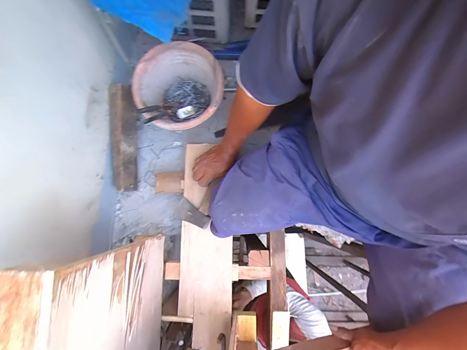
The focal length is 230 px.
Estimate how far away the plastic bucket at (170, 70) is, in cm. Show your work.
Edge pixels: (131, 86), (223, 86)
True span ≈ 28.4 cm
Span in pixels = 223 − 131 = 92 px
Distance from the camera = focal length × true span / span in pixels = 230 × 28.4 / 92 = 71.0 cm
